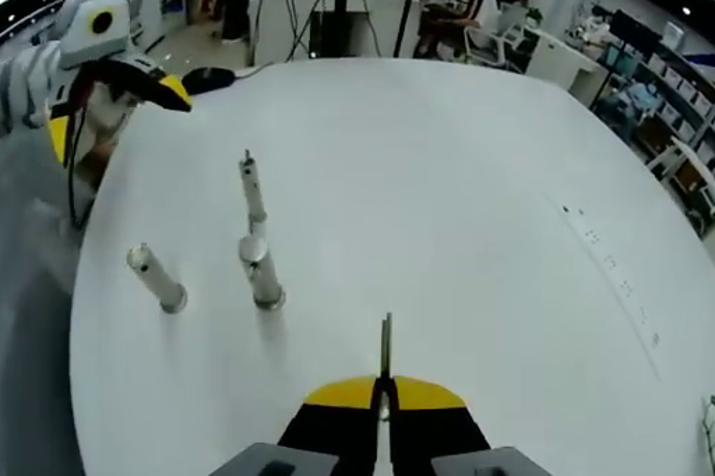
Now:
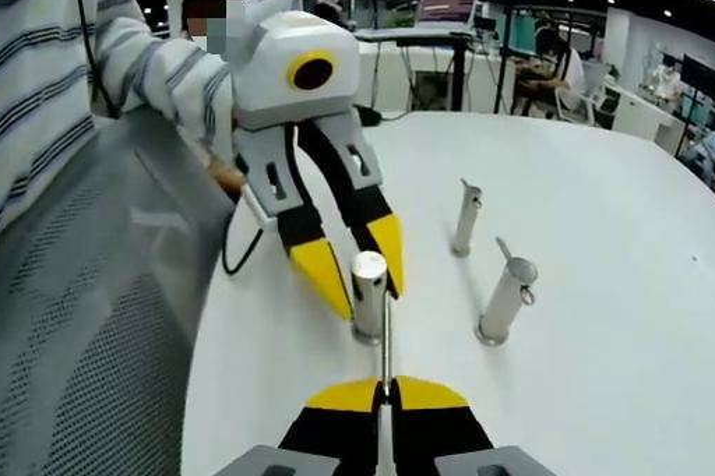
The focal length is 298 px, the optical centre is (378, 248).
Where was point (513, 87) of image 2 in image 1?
[418, 25]
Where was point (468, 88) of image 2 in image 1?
[371, 25]
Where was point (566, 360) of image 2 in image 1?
[345, 321]
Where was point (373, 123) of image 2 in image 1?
[226, 84]
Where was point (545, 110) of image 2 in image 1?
[453, 48]
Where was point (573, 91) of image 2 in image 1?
[483, 30]
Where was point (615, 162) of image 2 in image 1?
[490, 103]
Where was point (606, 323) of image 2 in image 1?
[407, 281]
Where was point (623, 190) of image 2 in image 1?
[487, 132]
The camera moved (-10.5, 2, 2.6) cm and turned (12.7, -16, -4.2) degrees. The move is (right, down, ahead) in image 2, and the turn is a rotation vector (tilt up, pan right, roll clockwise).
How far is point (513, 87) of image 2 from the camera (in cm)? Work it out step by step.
Same point in image 1: (418, 25)
Lens distortion: too large to triangulate
Depth: about 181.1 cm
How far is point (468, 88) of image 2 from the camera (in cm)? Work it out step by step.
Same point in image 1: (371, 25)
Lens distortion: too large to triangulate
Depth: about 177.5 cm
